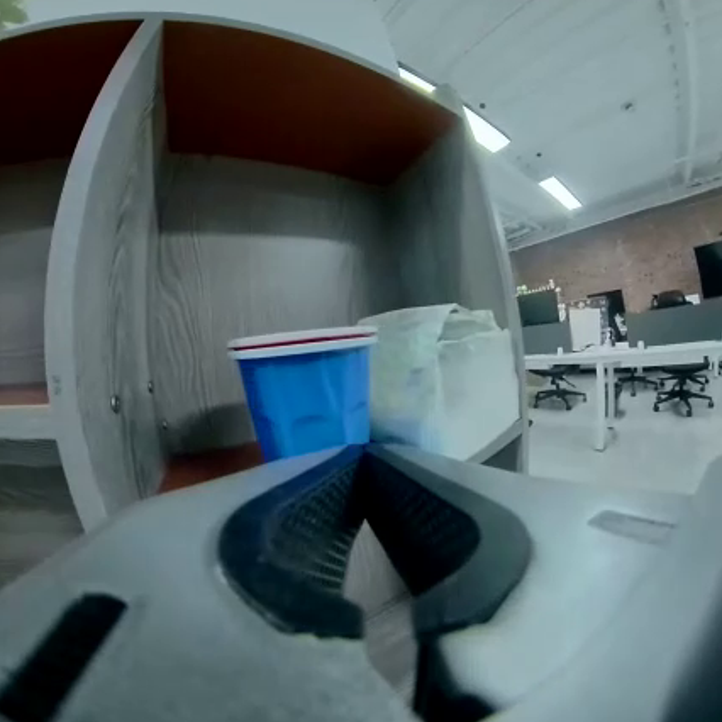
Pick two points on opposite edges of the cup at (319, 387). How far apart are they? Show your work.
Actual size ~ 6.0 cm
Edges: (247, 401), (370, 378)
Apparent size = sqrt((370 - 247)**2 + (401 - 378)**2) = 125 px
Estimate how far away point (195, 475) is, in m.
0.143
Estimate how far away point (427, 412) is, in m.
0.127
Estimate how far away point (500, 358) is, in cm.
16.2
